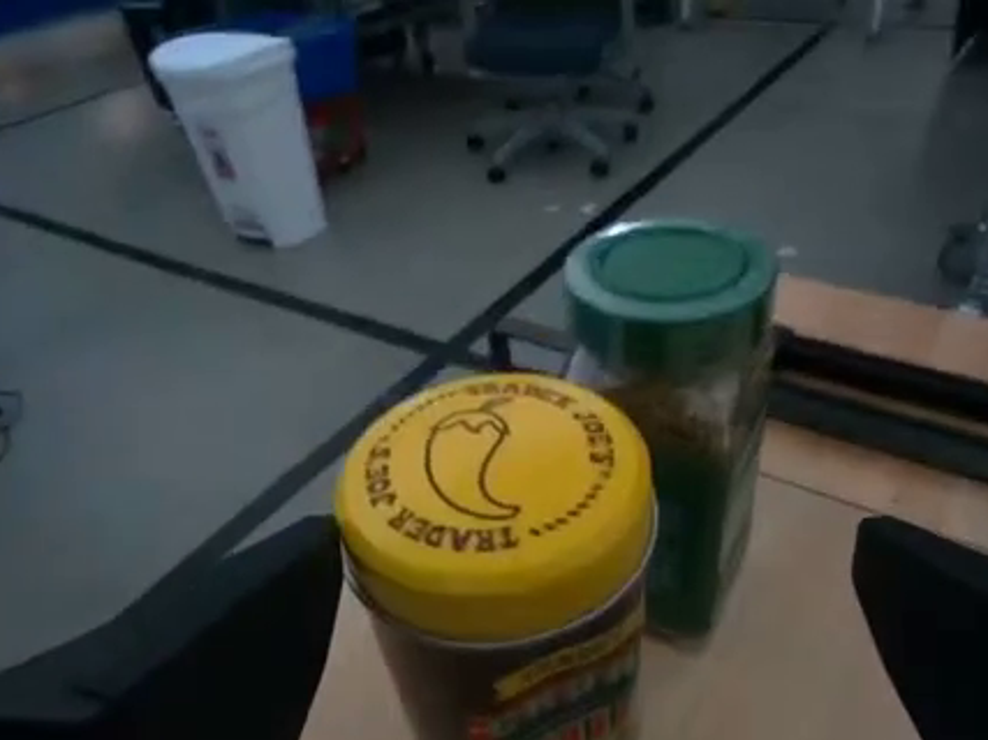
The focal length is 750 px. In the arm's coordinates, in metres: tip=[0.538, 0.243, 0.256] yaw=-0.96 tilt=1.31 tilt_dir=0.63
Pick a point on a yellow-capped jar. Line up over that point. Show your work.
Yellow-capped jar: pixel (494, 588)
Spot straight below the gripper: (604, 553)
Error right in the image ≈ -0.014 m
Error up in the image ≈ -0.013 m
Image right, in the arm's axes = (cos(yaw), sin(yaw)) = (cos(-0.96), sin(-0.96)) = (0.574, -0.819)
Image up, in the arm's axes = (-sin(yaw), cos(yaw)) = (0.819, 0.574)
Move = error right × image right + error up × image up = -0.014 × (0.574, -0.819) + (-0.013) × (0.819, 0.574) = (-0.019, 0.004) m
New position = tip + move = (0.538, 0.243) + (-0.019, 0.004) = (0.519, 0.247) m
Length of the move = √((-0.019)² + 0.004²) = 0.019 m
Lined up before the move (within 0.02 m)? 0.019 < 0.02, so yes
